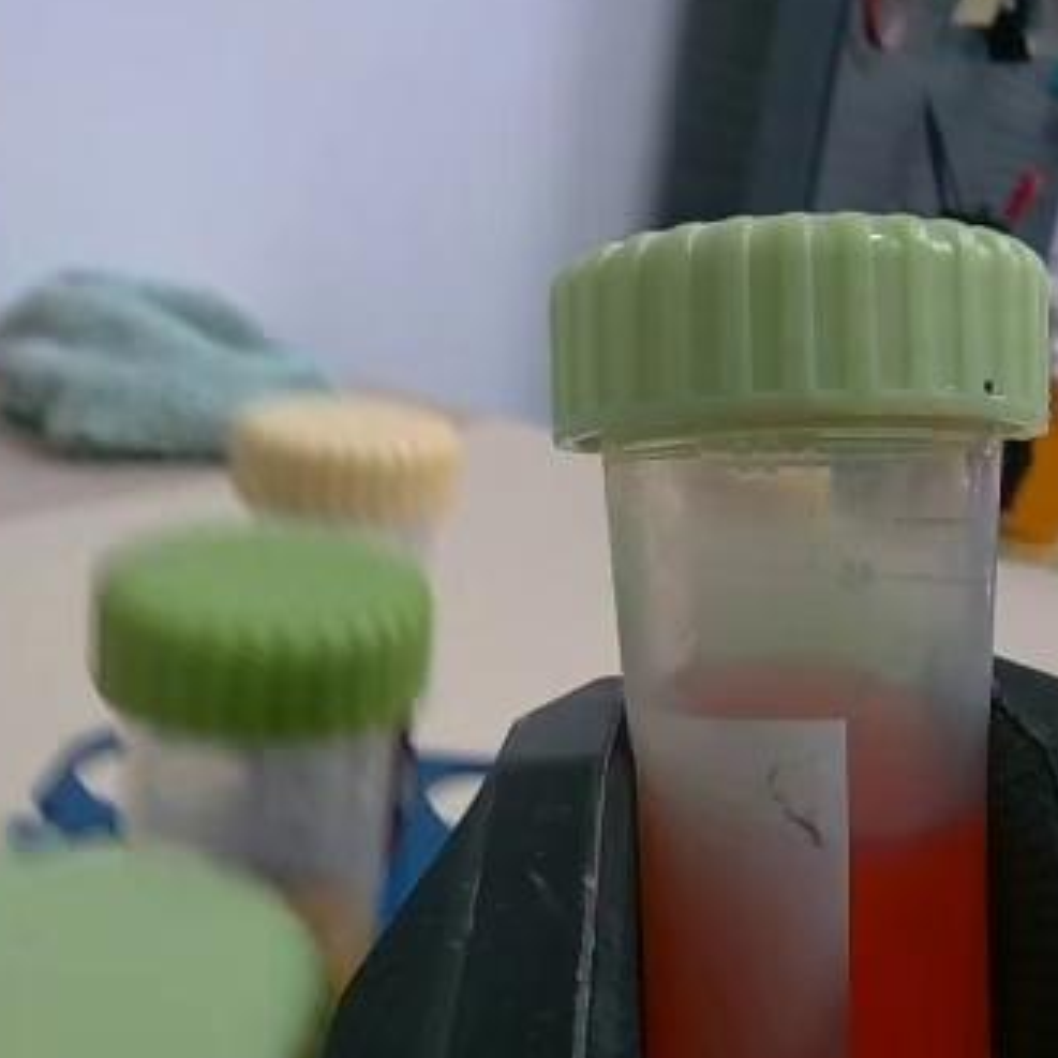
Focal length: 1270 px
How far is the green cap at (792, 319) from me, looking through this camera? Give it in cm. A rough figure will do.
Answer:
7
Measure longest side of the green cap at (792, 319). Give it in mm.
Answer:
32
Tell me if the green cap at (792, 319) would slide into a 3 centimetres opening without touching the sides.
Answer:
Yep
